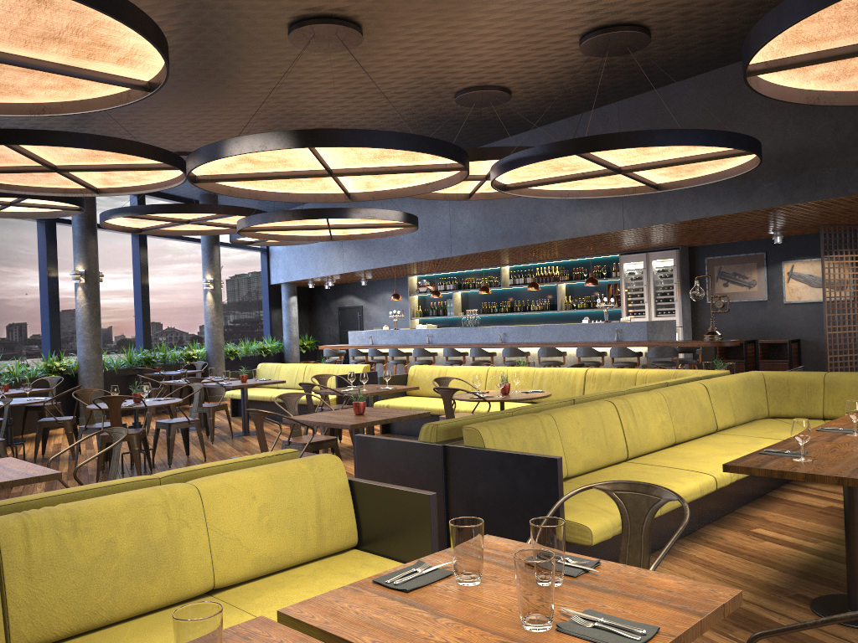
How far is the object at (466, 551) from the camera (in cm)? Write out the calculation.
Opposite edges: (466, 516), (466, 586)
Real span ≈ 20.4 cm
Span in the image = 586 - 516 = 70 px
Focal length ≈ 740 px
Distance = focal length * real span / span in the image = 740 * 20.4 / 70 = 215.7 cm
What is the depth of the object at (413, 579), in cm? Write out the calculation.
Opposite edges: (373, 581), (453, 570)
Real span ≈ 24.4 cm
Span in the image = sqrt((453 - 373)^2 + (581 - 570)^2) = 81 px
Distance = focal length * real span / span in the image = 740 * 24.4 / 81 = 222.9 cm
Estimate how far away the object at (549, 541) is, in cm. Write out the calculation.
Opposite edges: (555, 516), (555, 586)
Real span ≈ 20.1 cm
Span in the image = 586 - 516 = 70 px
Distance = focal length * real span / span in the image = 740 * 20.1 / 70 = 212.5 cm
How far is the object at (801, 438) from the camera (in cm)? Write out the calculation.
Opposite edges: (802, 418), (800, 461)
Real span ≈ 21.7 cm
Span in the image = sqrt((802 - 800)^2 + (461 - 418)^2) = 43 px
Distance = focal length * real span / span in the image = 740 * 21.7 / 43 = 373.4 cm
